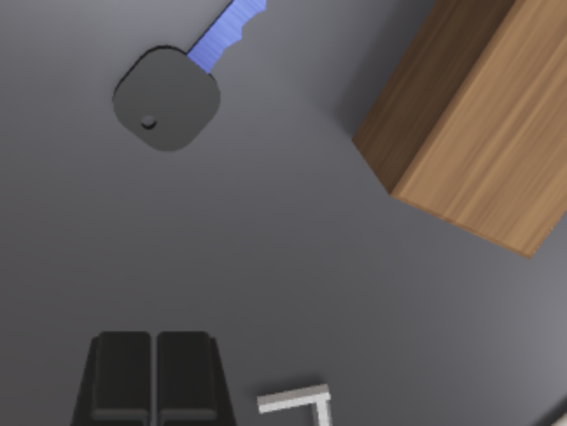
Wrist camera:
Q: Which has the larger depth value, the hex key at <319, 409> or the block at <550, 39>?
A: the hex key
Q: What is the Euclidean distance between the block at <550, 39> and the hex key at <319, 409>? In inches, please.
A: 5.3 inches
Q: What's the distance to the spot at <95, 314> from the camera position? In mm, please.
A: 261 millimeters
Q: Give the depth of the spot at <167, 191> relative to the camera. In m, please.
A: 0.248 meters
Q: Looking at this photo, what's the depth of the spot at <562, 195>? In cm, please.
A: 22.6 centimeters
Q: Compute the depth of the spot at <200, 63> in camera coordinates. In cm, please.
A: 23.1 centimeters
